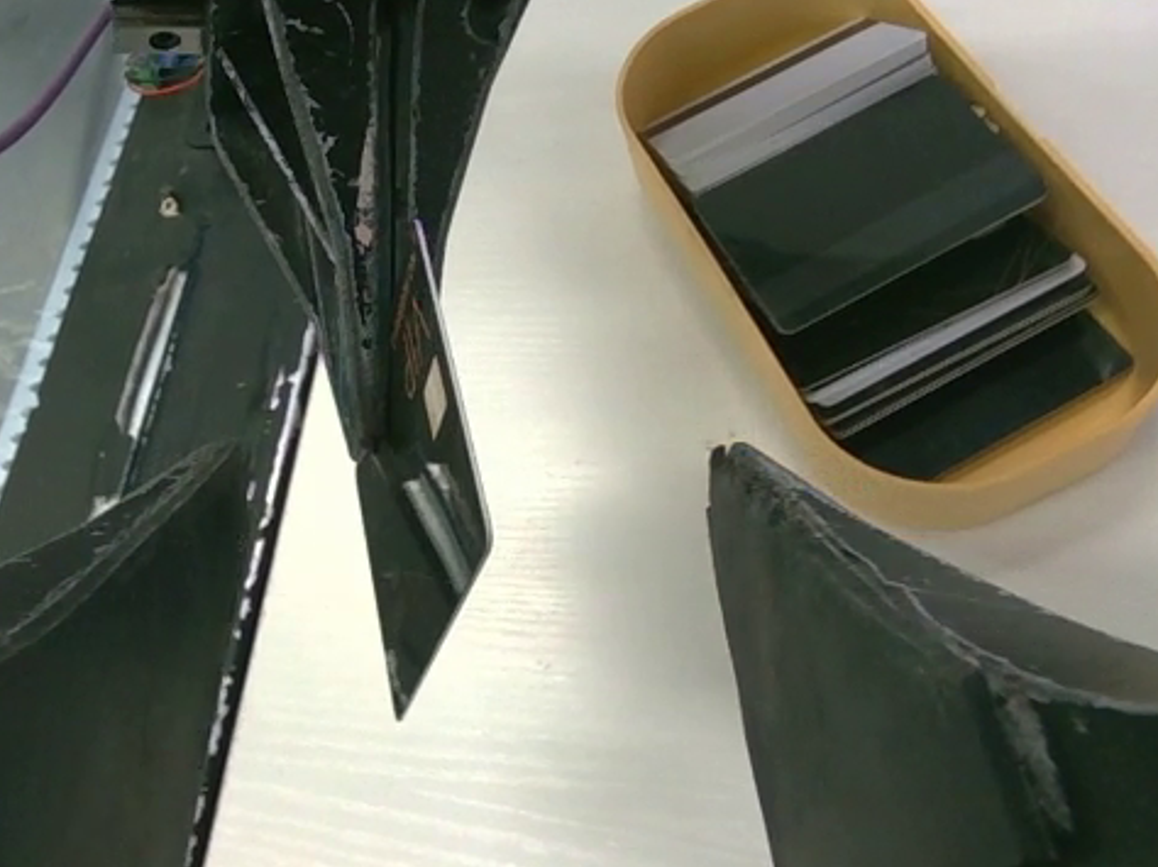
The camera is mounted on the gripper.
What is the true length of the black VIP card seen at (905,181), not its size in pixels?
8.5cm

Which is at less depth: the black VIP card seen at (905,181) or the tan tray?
the black VIP card

